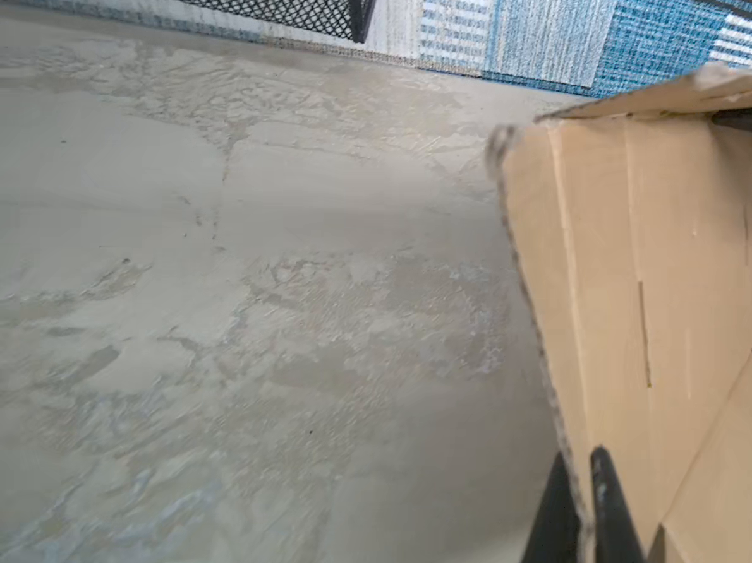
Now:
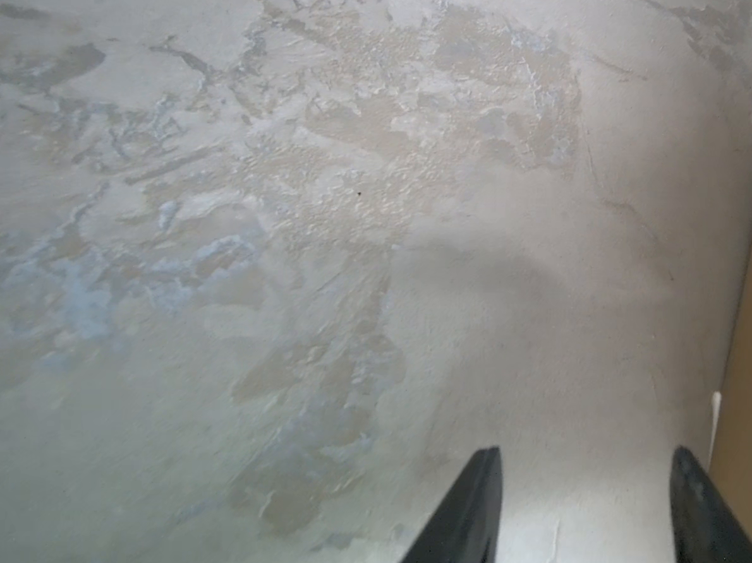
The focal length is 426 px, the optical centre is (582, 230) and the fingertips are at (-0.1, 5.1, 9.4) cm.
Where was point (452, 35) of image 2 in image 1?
[400, 280]
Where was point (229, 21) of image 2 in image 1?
[221, 305]
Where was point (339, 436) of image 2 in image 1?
out of view
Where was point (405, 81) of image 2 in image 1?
[358, 325]
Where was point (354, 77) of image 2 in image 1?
[317, 330]
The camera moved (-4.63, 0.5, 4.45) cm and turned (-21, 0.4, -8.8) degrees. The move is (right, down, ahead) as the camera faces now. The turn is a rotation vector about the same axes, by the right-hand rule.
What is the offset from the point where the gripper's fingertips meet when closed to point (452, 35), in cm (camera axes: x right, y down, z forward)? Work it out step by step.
Same point in image 1: (400, 280)
Lens distortion: small, but non-square pixels can throw off triangulation
Depth by eye ≈ 20.4 cm
Right of the camera ≈ -6.2 cm
Down from the camera ≈ -8.7 cm
From the fingertips = (right, down, depth) − fingertips = (-6.2, -8.7, 20.4) − (-0.1, 5.1, 9.4) = (-6.1, -13.8, 11.0) cm
Between the fingers? no
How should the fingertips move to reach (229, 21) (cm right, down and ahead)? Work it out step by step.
Same point in image 1: (221, 305)
Lens distortion: small, but non-square pixels can throw off triangulation
Depth by eye ≈ 16.7 cm
Right of the camera ≈ -13.9 cm
Down from the camera ≈ -7.7 cm
From the fingertips = (right, down, depth) − fingertips = (-13.9, -7.7, 16.7) − (-0.1, 5.1, 9.4) = (-13.8, -12.8, 7.3) cm
Between the fingers? no
